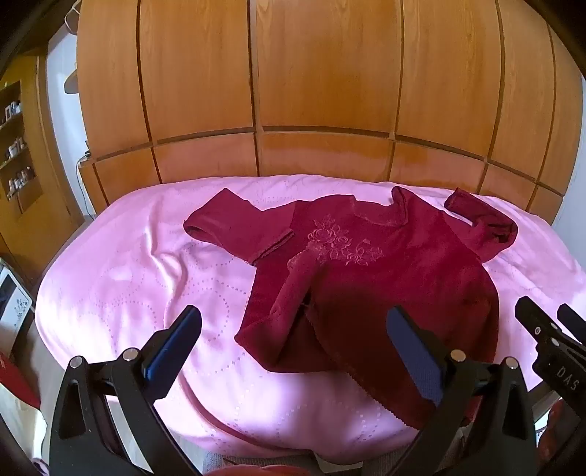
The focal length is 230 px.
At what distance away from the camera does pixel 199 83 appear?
50.5cm

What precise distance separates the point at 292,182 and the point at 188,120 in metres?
0.402

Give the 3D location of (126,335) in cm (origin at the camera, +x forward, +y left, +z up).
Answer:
(28.2, 27.5, -15.3)

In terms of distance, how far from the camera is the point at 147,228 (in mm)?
509

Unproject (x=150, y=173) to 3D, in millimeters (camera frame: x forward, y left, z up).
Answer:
(736, 551, 280)

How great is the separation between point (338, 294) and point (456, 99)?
0.687 m

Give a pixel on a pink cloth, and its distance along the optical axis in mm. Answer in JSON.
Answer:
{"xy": [120, 278], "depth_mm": 384}

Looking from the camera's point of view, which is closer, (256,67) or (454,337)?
(454,337)

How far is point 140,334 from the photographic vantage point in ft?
0.944

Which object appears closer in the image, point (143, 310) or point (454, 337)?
point (454, 337)

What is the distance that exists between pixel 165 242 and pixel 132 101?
1.853ft

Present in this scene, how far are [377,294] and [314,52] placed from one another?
1.958ft

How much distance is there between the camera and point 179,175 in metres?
0.740

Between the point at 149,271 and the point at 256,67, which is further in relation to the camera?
the point at 256,67

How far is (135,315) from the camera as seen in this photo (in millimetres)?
316

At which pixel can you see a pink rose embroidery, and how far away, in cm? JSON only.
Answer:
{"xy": [340, 243], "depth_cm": 42.8}

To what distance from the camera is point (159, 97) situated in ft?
1.734

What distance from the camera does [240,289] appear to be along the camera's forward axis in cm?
35.5

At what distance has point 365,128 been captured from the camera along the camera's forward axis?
0.574 meters

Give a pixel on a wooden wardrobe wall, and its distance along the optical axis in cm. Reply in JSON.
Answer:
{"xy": [293, 92], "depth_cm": 52.2}
